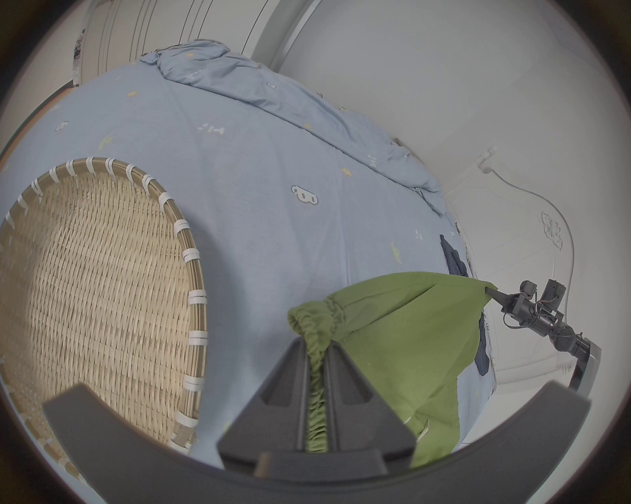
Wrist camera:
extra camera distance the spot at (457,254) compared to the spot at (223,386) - 510 mm
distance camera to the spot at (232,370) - 130 mm
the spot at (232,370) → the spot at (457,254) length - 875 mm
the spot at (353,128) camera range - 481 mm
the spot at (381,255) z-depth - 327 mm
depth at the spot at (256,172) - 252 mm
